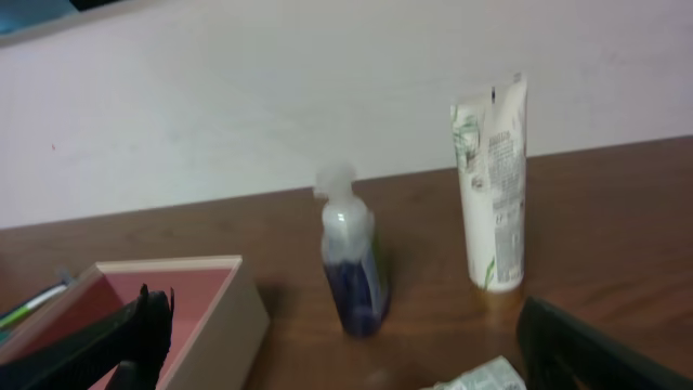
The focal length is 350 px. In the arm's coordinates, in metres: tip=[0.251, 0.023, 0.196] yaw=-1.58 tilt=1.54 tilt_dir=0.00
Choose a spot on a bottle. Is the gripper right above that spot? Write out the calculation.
Bottle: pixel (354, 270)
Spot straight below the gripper: below the image
Error right in the image ~ -0.024 m
Error up in the image ~ 0.178 m
Image right, in the arm's axes = (cos(yaw), sin(yaw)) = (cos(-1.58), sin(-1.58)) = (-0.009, -1.000)
Image up, in the arm's axes = (-sin(yaw), cos(yaw)) = (1.000, -0.009)
Move = error right * image right + error up * image up = -0.024 * (-0.009, -1.000) + 0.178 * (1.000, -0.009) = (0.178, 0.022) m
New position = tip + move = (0.251, 0.023) + (0.178, 0.022) = (0.429, 0.045) m
Distance to move = sqrt(0.178**2 + 0.022**2) = 0.179 m
Lined up (within 0.02 m)? 0.179 >= 0.02, so no
